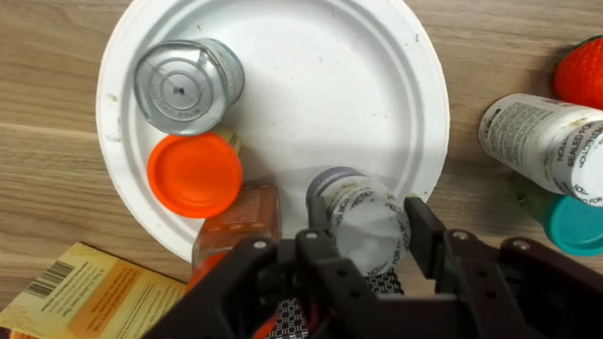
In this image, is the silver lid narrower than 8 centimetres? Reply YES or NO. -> YES.
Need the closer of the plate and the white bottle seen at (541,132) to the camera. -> Comparing the plate and the white bottle seen at (541,132), the smaller distance from the camera belongs to the white bottle.
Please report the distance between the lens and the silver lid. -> The depth of the silver lid is 15.9 centimetres.
